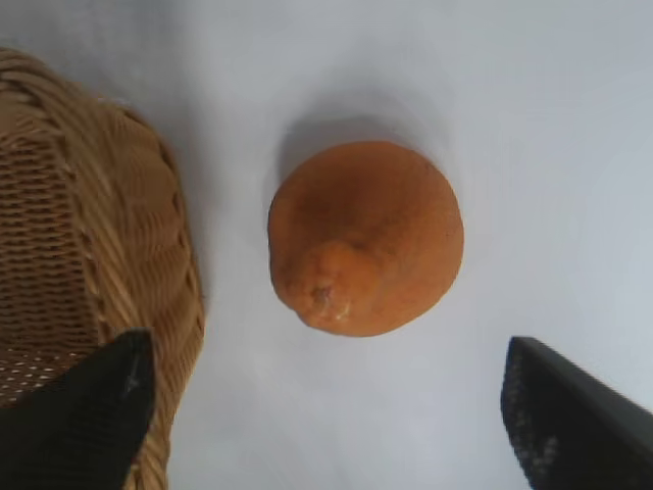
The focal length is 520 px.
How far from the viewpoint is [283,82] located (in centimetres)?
24.2

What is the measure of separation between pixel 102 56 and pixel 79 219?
12.4cm

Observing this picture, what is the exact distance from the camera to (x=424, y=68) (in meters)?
0.23

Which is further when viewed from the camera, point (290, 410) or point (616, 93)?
point (290, 410)

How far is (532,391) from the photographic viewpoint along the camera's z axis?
0.11 metres

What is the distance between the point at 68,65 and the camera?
10.53 inches

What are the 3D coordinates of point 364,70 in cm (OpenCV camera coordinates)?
(1.5, -7.2, 23.2)

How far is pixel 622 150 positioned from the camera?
214mm

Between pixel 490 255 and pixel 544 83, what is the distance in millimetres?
76

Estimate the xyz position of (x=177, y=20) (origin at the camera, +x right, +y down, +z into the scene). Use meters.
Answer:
(-0.072, -0.100, 0.248)

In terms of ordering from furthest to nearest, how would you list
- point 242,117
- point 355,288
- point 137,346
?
point 242,117
point 355,288
point 137,346

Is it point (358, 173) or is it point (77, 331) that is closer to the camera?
point (358, 173)

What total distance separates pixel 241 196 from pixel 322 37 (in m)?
0.08

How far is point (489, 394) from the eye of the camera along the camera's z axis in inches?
10.03

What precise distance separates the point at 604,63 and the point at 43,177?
275mm

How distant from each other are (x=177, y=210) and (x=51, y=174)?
80mm

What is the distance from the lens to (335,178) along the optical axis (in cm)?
20.8

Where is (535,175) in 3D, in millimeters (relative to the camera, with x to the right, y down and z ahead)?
(88, -25, 225)

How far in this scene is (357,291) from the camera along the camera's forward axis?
0.18 m

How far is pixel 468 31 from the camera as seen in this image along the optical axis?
0.22 m

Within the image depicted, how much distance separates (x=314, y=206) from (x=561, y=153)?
0.350 feet

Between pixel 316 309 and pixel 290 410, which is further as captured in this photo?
pixel 290 410

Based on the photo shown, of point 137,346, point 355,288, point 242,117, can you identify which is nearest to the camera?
point 137,346
